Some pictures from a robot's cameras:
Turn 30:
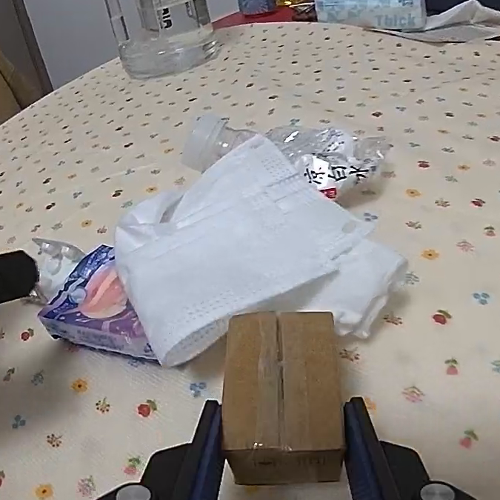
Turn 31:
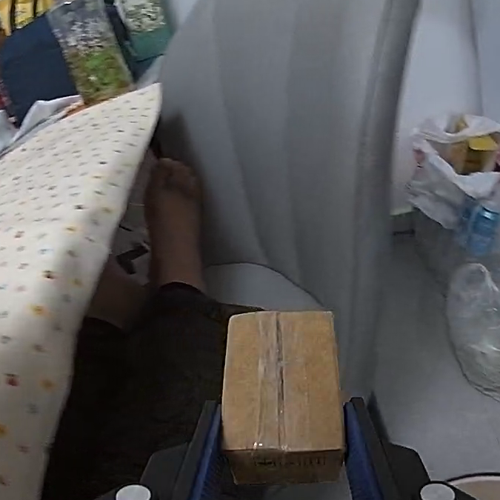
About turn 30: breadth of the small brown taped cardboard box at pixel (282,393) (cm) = 3.2
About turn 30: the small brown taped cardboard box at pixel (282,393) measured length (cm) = 4.9
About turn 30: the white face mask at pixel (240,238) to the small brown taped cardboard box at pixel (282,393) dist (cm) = 8.0
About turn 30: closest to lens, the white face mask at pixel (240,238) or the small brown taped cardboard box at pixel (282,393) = small brown taped cardboard box
